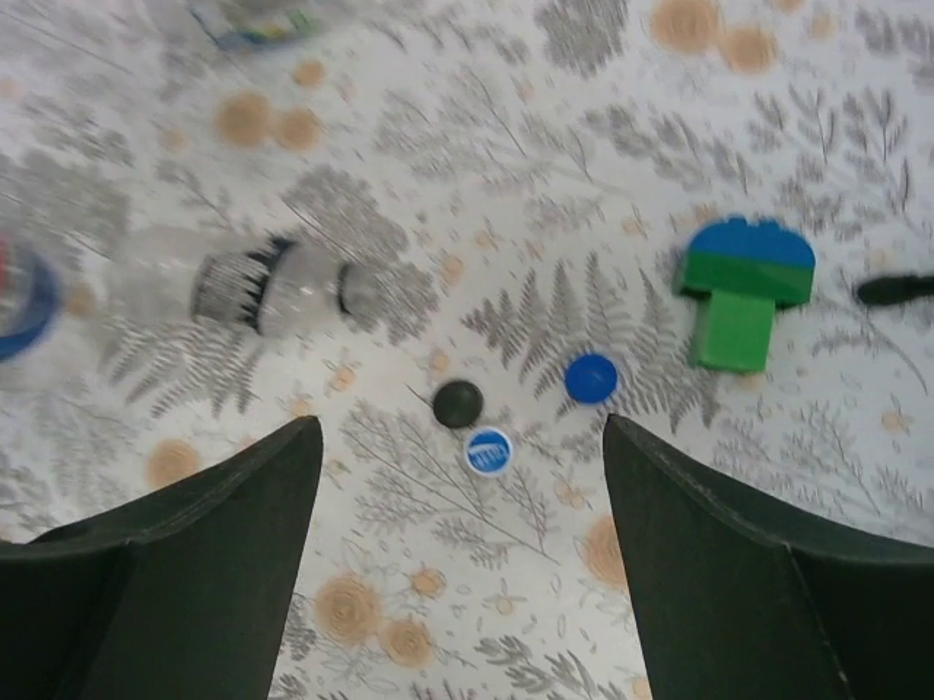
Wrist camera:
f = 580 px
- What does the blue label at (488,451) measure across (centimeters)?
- The physical width of the blue label at (488,451) comes out to 2.6 centimeters.
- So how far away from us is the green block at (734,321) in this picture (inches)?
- The range from the camera to the green block at (734,321) is 11.7 inches.
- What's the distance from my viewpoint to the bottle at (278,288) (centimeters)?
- The depth of the bottle at (278,288) is 31.3 centimeters.
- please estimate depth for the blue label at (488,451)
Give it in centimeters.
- The blue label at (488,451) sits 32.9 centimeters from the camera.
